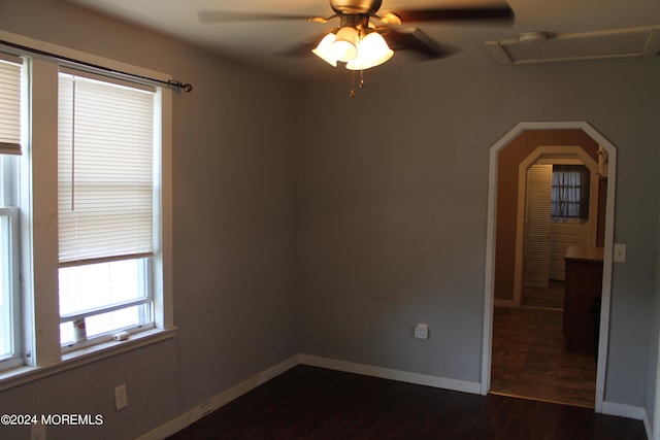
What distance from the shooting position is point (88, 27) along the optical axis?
2648 millimetres

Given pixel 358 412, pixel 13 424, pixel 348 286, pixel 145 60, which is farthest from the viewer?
pixel 348 286

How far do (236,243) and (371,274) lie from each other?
1158 mm

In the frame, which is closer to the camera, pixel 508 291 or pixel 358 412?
pixel 358 412

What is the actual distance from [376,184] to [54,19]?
2493 mm

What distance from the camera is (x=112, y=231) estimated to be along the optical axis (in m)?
2.86

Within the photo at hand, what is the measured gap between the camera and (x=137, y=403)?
2980 millimetres

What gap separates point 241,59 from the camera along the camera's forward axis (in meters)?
3.60

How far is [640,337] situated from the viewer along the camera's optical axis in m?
3.47

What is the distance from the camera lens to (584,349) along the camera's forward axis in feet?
16.5

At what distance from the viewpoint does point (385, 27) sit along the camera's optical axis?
109 inches

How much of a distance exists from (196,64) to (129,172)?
856 millimetres

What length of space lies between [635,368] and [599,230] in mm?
4913

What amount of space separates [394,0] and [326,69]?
1508 millimetres

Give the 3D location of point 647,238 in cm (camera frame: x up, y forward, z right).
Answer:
(-12, 343, 207)

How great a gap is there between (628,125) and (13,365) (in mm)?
3800

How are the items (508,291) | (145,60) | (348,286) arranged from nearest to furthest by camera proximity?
(145,60)
(348,286)
(508,291)

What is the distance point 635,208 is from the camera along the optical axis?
345 centimetres

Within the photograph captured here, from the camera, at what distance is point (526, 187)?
22.9 feet

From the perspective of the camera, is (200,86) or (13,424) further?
(200,86)

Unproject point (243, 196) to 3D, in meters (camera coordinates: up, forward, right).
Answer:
(0.17, 3.82, -0.63)

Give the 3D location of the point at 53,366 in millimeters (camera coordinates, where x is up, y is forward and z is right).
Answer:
(-700, 2516, -1324)

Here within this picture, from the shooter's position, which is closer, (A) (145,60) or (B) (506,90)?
(A) (145,60)
